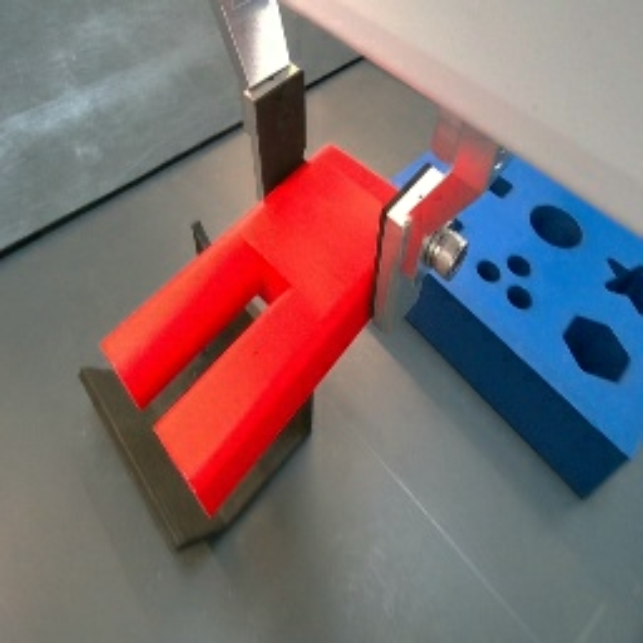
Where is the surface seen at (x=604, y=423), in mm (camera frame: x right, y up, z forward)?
(179, -47, 239)

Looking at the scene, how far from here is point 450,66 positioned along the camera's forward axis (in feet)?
0.236

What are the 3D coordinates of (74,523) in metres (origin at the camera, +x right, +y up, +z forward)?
(-0.154, -0.097, 0.249)

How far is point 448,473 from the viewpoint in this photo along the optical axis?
27.3 centimetres

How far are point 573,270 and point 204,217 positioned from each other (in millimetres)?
331

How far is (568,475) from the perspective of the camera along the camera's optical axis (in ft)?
0.880

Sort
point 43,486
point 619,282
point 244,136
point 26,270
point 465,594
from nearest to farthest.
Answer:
1. point 465,594
2. point 43,486
3. point 619,282
4. point 26,270
5. point 244,136

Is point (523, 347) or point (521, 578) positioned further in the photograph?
point (523, 347)

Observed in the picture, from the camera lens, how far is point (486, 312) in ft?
0.917

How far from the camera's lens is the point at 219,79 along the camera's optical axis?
461mm

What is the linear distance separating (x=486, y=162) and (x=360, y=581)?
20.6 cm

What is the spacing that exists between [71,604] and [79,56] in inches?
14.71

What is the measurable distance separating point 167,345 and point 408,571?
0.191m

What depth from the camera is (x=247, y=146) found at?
458 millimetres

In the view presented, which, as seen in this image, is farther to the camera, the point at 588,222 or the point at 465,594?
the point at 588,222

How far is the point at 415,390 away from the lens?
1.001 feet

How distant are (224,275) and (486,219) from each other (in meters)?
0.268

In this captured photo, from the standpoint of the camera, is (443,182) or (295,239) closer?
(443,182)

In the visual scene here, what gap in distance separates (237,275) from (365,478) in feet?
0.569

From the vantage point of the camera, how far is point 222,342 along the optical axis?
0.307 meters

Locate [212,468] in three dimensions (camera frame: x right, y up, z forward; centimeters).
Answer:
(-2.7, -2.9, 10.2)

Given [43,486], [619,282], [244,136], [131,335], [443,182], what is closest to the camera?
[443,182]

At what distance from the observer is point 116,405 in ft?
0.841
